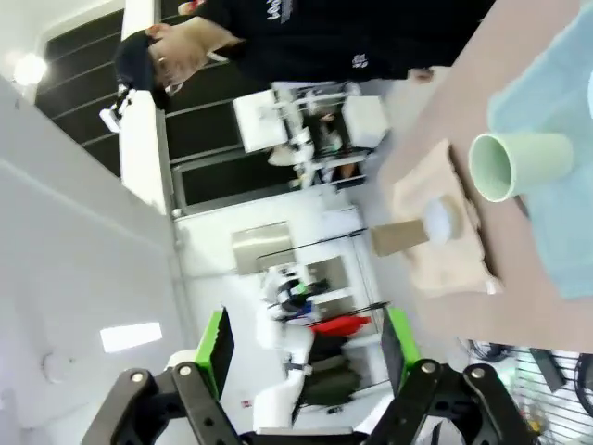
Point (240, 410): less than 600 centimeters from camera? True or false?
true
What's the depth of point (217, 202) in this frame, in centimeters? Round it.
It's 535 centimeters away.
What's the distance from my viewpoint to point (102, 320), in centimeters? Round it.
It's roughly 235 centimeters from the lens.
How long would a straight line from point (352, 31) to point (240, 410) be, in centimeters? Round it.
Roughly 496 centimeters.
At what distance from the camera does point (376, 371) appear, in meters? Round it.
The camera is 4.64 meters from point (376, 371).
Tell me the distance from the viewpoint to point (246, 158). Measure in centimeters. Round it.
Roughly 554 centimeters.
